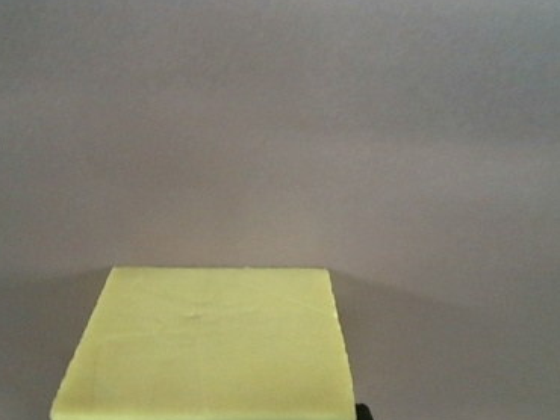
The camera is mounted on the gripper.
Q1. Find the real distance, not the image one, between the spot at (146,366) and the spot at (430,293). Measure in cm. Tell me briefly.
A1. Roughly 8.7 cm.

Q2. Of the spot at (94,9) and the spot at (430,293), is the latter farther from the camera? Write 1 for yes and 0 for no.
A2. 1

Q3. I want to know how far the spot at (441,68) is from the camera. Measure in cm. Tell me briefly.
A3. The depth is 14.2 cm.

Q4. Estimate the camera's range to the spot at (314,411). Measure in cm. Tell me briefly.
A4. It's about 12.2 cm away.

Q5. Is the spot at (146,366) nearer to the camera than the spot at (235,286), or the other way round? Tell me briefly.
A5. That would be the spot at (146,366).

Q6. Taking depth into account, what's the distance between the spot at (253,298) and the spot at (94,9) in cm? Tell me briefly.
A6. 8.2 cm

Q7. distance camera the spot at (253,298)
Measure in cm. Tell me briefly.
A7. Estimated at 15.7 cm.

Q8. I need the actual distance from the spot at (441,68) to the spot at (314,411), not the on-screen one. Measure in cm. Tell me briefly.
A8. Around 8.5 cm, point to point.

